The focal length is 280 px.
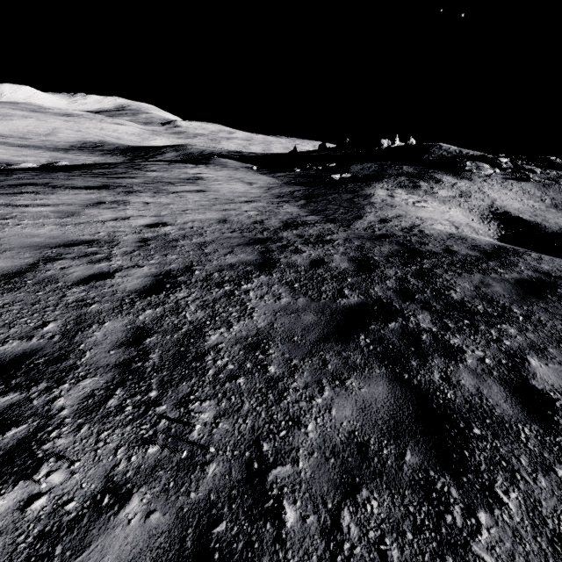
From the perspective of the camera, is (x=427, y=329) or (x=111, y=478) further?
(x=427, y=329)

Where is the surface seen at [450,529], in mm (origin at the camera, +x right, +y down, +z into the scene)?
(1015, 1487, 1679)

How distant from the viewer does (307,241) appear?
782 cm

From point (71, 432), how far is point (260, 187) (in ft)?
58.3

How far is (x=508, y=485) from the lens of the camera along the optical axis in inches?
76.3

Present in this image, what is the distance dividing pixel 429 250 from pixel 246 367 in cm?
666

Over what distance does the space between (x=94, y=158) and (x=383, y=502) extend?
246ft

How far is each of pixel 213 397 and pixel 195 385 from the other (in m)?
0.24

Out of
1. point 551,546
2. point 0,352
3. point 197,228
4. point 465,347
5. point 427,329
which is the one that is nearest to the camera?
point 551,546

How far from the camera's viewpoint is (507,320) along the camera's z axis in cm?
413

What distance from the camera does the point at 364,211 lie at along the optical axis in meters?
12.1

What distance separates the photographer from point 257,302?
427 cm

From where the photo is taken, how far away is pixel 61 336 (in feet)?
10.2

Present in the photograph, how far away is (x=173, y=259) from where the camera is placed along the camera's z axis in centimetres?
570

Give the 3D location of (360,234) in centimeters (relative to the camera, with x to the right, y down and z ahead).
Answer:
(254, -147, 897)

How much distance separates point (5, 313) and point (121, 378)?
208 cm

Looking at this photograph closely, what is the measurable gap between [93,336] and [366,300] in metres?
3.77

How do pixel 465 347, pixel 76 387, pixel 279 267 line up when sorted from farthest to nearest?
1. pixel 279 267
2. pixel 465 347
3. pixel 76 387

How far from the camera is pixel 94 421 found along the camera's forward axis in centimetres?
221

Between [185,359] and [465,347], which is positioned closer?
[185,359]

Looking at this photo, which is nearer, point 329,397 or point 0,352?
point 329,397

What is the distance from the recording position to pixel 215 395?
2.55 meters

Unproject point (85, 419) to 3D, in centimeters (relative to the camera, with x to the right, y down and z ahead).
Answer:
(-154, 109, 222)
